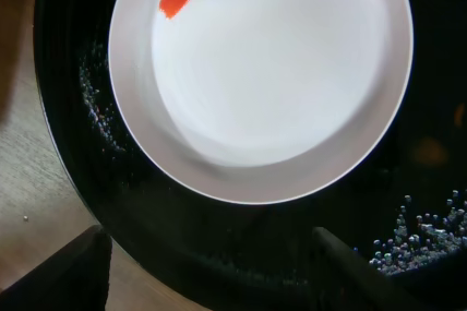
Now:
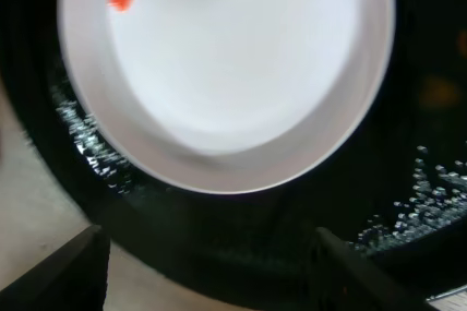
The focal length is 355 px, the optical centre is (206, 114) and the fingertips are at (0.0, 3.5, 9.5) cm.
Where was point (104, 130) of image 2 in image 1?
[124, 123]
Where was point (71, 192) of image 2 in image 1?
[73, 174]
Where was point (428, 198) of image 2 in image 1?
[403, 241]
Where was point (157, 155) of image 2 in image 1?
[169, 155]
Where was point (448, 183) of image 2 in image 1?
[423, 232]
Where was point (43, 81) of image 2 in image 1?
[74, 63]
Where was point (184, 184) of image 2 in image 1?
[189, 187]
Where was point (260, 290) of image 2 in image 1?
[235, 300]
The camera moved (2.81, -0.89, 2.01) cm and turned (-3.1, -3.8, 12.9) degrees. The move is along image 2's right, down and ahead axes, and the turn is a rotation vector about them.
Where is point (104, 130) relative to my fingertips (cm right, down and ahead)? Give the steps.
Match in image 1: (124, 123)
Lens distortion: small
With the camera's turn undone = (124, 123) rotated by (3.1, 3.8, -12.9) degrees = (150, 119)
Disparity in x = 150 - 104 = 46 px
Pixels from centre = 150 - 206 = -56 px
Depth = (focal length * move right - pixels from centre * move ahead) / disparity = (355 * 2.81 - (-56) * 2.01) / 46 = (997.55 - (-112.56)) / 46 = 1110.11 / 46 = 24.1 cm
Right of the camera = (x - centre x) * depth / focal length = (104 - 206) * 24.1 / 355 = -6.9 cm
Down from the camera = (y - centre y) * depth / focal length = (130 - 114) * 24.1 / 355 = 1.1 cm
From the fingertips = (right, down, depth) - fingertips = (-6.9, 1.1, 24.1) - (0.0, 3.5, 9.5) = (-6.9, -2.4, 14.6) cm
Between the fingers? no
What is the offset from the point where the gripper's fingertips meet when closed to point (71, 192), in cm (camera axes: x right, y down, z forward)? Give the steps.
Match in image 1: (73, 174)
Lens distortion: small
With the camera's turn undone = (73, 174) rotated by (3.1, 3.8, -12.9) degrees = (114, 178)
Disparity in x = 114 - 71 = 43 px
Pixels from centre = 114 - 206 = -92 px
Depth = (focal length * move right - pixels from centre * move ahead) / disparity = (355 * 2.81 - (-92) * 2.01) / 43 = (997.55 - (-184.92)) / 43 = 1182.47 / 43 = 27.5 cm
Right of the camera = (x - centre x) * depth / focal length = (71 - 206) * 27.5 / 355 = -10.5 cm
Down from the camera = (y - centre y) * depth / focal length = (192 - 114) * 27.5 / 355 = 6.0 cm
From the fingertips = (right, down, depth) - fingertips = (-10.5, 6.0, 27.5) - (0.0, 3.5, 9.5) = (-10.5, 2.5, 18.0) cm
Between the fingers? no
